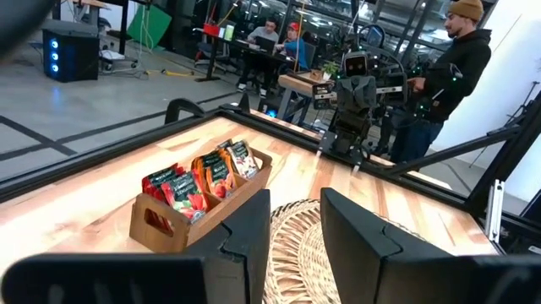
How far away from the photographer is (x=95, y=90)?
9.502ft

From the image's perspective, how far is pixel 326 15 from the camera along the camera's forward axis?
3.95 metres

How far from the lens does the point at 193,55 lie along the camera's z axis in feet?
15.27

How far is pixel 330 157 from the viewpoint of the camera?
758 millimetres

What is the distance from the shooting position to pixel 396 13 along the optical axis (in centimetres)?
377.7

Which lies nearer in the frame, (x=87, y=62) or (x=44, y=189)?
(x=44, y=189)

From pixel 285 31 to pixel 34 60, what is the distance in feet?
10.25

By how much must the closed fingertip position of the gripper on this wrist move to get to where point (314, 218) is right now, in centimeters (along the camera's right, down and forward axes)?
(6.1, 8.8, 35.6)

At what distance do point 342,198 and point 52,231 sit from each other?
34.0 centimetres

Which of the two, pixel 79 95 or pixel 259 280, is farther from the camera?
pixel 79 95

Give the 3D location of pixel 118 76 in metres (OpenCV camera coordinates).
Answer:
(-1.977, -1.017, 3.502)

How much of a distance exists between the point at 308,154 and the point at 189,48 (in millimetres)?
4543

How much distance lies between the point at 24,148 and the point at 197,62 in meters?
3.32

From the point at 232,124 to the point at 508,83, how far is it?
4324 mm

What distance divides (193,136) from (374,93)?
0.40 m

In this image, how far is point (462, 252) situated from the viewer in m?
0.52

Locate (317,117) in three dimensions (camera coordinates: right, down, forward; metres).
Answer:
(0.535, -0.445, 3.252)

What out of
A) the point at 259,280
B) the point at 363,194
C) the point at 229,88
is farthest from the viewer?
the point at 229,88

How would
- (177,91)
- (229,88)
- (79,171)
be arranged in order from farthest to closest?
(229,88) > (177,91) > (79,171)

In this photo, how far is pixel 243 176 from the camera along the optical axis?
1.474 feet

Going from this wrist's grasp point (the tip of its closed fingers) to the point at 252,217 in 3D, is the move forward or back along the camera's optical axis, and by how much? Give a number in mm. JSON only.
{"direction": "back", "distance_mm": 31}

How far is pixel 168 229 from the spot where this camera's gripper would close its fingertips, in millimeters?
245

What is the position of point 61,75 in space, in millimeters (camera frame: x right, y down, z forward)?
(-2161, -818, 2776)

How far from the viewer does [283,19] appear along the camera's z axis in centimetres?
400.2

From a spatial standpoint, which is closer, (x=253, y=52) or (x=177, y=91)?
(x=177, y=91)

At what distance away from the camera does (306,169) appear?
64.9 centimetres

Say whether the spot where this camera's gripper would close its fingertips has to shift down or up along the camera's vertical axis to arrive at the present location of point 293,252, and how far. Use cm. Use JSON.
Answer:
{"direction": "down", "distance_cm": 11.5}
